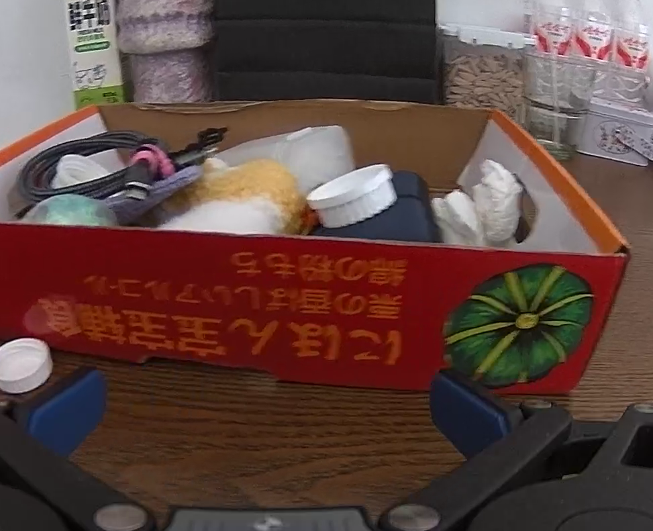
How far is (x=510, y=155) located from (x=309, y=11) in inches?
12.90

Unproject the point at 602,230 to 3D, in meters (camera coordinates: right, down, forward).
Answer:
(0.113, -0.013, 0.181)

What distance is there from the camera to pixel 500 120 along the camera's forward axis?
1.109 feet

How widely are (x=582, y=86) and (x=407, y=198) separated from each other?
37.5 centimetres

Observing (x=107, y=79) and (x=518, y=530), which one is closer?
(x=518, y=530)

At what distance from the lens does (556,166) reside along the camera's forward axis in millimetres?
240

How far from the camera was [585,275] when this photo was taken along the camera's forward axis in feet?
0.543

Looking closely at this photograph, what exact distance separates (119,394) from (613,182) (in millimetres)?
485

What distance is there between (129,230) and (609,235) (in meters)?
0.184

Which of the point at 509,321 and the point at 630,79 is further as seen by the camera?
the point at 630,79

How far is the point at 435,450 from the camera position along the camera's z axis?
177mm

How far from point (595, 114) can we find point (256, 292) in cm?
50.6

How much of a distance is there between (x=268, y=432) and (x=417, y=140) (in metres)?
0.265

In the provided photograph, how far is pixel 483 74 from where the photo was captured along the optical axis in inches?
20.73

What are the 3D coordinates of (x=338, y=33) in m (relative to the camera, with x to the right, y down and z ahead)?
(0.018, -0.260, 0.520)

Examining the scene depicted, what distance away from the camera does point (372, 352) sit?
0.191 metres

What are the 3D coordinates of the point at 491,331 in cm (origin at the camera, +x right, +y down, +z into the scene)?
(6.3, 2.5, 18.1)

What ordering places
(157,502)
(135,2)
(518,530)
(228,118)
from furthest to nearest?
(135,2) → (228,118) → (157,502) → (518,530)

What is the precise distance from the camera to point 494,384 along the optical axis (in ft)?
0.643

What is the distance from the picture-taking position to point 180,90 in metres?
0.587

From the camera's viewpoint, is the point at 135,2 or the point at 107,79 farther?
the point at 107,79

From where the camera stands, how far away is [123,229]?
16.9cm

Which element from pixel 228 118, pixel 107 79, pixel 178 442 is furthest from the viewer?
pixel 107 79
